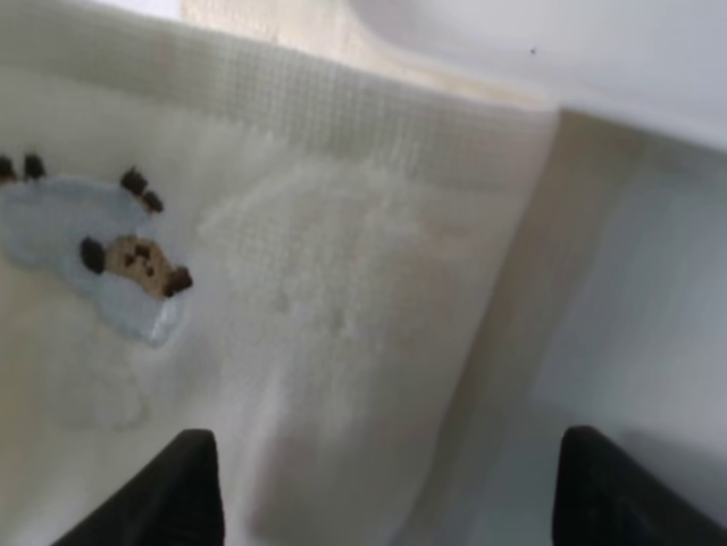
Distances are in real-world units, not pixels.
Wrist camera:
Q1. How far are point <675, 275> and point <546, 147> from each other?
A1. Around 29 millimetres, point to point.

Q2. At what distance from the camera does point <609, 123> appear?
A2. About 105 millimetres.

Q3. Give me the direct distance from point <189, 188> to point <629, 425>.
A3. Roughly 83 millimetres in a straight line.

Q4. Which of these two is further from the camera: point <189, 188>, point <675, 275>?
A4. The farther one is point <189, 188>.

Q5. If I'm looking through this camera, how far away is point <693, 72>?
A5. Point <693, 72> sits about 97 millimetres away.

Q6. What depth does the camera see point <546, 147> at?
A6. 113 millimetres.

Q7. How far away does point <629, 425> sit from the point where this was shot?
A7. Around 108 millimetres.

